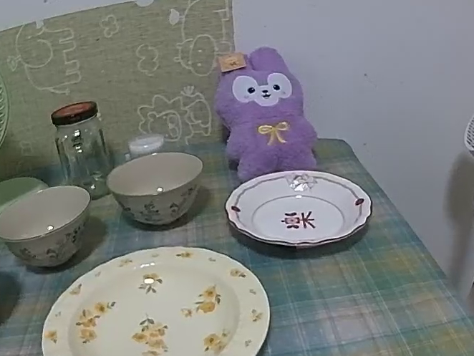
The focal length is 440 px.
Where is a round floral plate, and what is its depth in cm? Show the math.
Position in the image: (161, 327)
Endpoints: (43, 352), (269, 306)
Size in the image = √((269 − 43)² + (352 − 306)²) = 231 px
Real size ≈ 20.5 cm
Depth = focal length × real size ÷ size in the image = 440 × 20.5 ÷ 231 = 39.0 cm
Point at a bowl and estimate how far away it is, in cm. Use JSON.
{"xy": [54, 236], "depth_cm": 46.5}
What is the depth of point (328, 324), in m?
0.40
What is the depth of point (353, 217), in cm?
51.1
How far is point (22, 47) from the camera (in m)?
0.65
